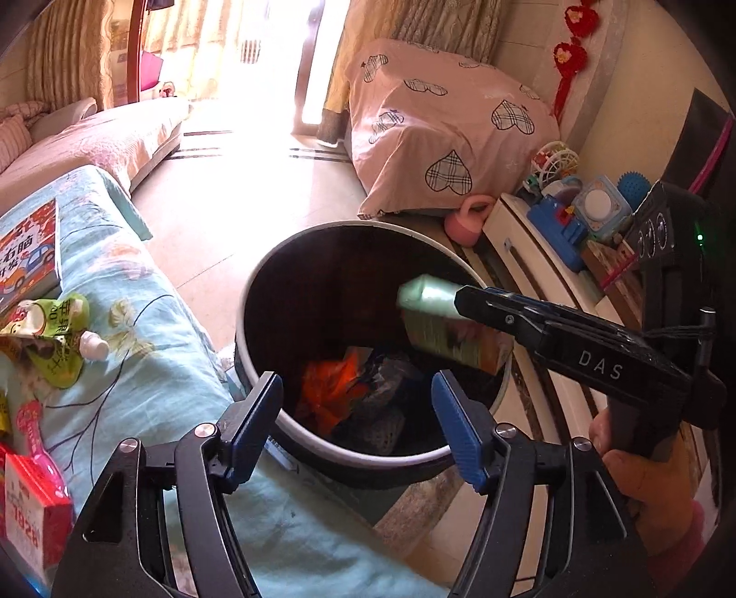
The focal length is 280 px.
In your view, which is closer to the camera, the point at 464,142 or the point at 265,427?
the point at 265,427

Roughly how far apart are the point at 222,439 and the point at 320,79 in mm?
2136

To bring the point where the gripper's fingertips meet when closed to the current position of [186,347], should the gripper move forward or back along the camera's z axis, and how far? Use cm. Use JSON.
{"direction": "forward", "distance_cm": 4.5}

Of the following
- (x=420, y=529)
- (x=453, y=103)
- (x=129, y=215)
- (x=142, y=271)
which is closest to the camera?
(x=142, y=271)

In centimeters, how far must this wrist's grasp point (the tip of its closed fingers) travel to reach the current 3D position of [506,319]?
8.3

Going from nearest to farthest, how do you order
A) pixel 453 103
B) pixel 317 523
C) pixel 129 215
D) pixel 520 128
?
pixel 317 523 → pixel 129 215 → pixel 520 128 → pixel 453 103

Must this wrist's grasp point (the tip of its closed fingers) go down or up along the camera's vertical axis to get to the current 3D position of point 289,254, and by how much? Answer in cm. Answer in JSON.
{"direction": "up", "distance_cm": 7.3}

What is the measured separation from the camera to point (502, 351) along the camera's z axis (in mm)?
169

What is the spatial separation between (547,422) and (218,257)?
49.00 inches

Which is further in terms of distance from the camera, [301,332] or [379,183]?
[379,183]

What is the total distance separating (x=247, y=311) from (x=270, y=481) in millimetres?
106

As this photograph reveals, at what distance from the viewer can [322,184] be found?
1.356m

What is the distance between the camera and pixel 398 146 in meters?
0.888

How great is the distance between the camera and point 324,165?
59.98 inches

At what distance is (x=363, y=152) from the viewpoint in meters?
1.063

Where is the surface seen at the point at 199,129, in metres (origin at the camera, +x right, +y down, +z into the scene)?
(-1.230, -1.374, 1.703)

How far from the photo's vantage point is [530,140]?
0.833 meters

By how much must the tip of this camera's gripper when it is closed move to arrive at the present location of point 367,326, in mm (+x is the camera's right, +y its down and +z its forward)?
(15, -8, 190)

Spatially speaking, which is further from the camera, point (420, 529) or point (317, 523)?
point (420, 529)

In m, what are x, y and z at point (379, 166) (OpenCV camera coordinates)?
(0.098, -0.520, 1.001)

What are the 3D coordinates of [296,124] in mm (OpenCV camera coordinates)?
(-424, -1296, 1749)

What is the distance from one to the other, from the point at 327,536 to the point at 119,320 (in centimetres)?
20.2

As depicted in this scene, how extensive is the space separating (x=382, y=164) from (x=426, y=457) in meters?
1.046

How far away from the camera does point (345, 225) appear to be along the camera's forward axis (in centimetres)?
24.4

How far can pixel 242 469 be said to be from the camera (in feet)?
0.230

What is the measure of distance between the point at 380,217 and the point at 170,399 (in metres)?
1.158

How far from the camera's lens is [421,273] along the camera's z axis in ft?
0.887
